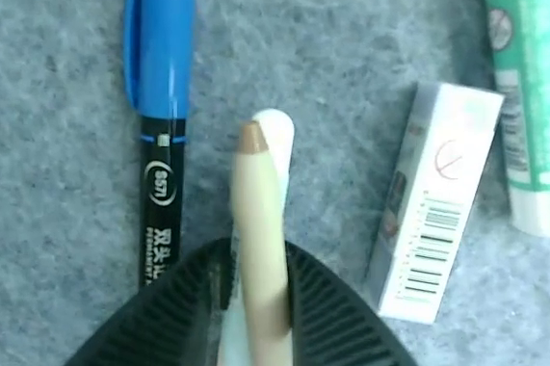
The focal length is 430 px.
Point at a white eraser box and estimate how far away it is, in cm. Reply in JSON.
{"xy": [435, 200], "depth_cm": 10.3}
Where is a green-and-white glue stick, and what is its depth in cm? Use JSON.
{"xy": [531, 85], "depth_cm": 9.8}
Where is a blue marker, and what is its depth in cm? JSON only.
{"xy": [160, 46], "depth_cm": 9.7}
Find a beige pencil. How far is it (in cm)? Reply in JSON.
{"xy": [261, 200], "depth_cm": 9.5}
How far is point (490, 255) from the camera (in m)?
0.12
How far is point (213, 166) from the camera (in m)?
0.12
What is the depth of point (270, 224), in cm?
9.8
